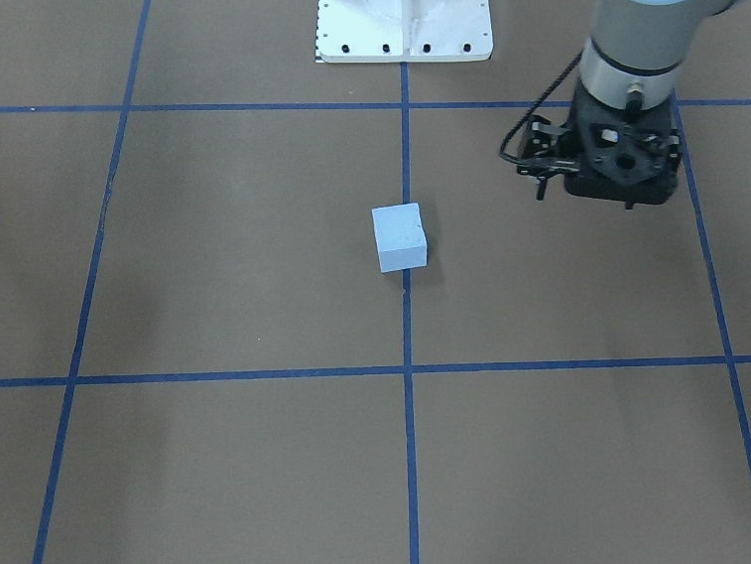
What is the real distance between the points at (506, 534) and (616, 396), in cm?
21.1
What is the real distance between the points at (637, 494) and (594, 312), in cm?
22.8
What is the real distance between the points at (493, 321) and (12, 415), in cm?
57.0
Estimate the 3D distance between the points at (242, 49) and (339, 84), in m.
0.16
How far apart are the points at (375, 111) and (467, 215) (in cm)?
21.5
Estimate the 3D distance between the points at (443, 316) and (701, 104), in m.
0.51
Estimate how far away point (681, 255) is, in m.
0.92
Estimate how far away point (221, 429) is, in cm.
79.2
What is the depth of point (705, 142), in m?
1.00
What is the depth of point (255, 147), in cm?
95.7
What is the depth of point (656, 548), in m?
0.76
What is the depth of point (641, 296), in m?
0.89
